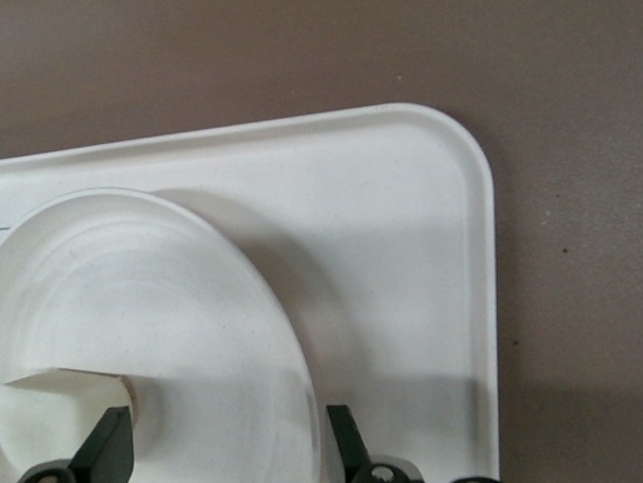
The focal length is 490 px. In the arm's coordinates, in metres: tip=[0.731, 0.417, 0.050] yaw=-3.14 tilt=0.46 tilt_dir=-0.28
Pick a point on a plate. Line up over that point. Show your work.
Plate: at (113, 282)
Where the gripper would land: (279, 390)
Gap right in the picture ≈ -0.088 m
Gap up in the picture ≈ 0.045 m
Picture right, in the arm's axes = (cos(yaw), sin(yaw)) = (cos(-3.14), sin(-3.14)) = (-1.000, -0.002)
Picture up, in the arm's axes = (-sin(yaw), cos(yaw)) = (0.002, -1.000)
Move = gap right × picture right + gap up × picture up = -0.088 × (-1.000, -0.002) + 0.045 × (0.002, -1.000) = (0.088, -0.045) m
New position = tip + move = (0.731, 0.417) + (0.088, -0.045) = (0.819, 0.372) m
Length of the move = √(0.088² + (-0.045)²) = 0.099 m
Already lined up (within 0.02 m)? 0.099 ≥ 0.02, so no
